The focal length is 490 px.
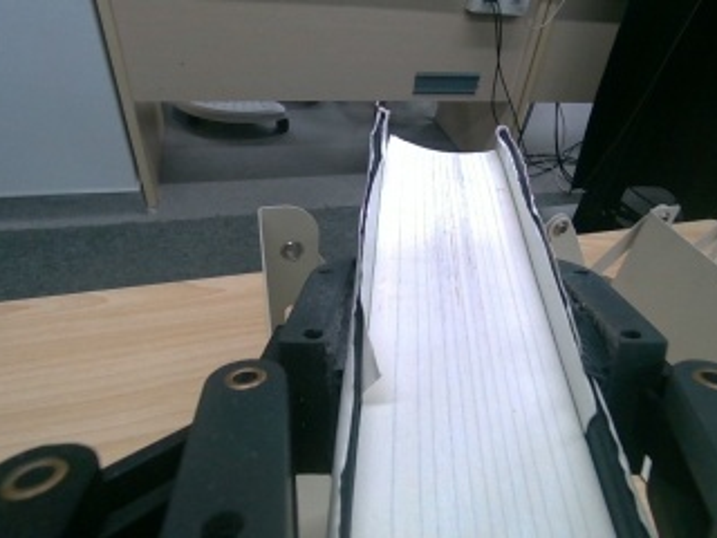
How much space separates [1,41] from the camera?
121.0cm

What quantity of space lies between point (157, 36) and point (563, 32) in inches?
47.96

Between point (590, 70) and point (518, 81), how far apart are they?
27.7cm

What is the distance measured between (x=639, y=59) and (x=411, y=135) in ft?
3.023

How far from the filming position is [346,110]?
2.249 metres

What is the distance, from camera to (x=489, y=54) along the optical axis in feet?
5.017

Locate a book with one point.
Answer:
[460, 337]

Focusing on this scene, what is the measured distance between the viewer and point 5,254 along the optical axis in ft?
4.349

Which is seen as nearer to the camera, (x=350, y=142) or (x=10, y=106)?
(x=10, y=106)

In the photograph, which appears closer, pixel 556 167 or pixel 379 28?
pixel 379 28

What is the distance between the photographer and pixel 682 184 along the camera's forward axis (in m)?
1.279

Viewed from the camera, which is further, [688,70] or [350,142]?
[350,142]

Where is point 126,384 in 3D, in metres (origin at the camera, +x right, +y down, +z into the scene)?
(-0.149, 0.075, 0.325)

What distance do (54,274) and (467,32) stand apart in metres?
1.338

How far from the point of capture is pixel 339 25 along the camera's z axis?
1.383m

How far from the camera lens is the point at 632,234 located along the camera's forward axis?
0.262 m

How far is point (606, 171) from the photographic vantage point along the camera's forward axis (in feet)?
4.924

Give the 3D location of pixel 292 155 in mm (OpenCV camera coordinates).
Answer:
(-248, -432, 1883)
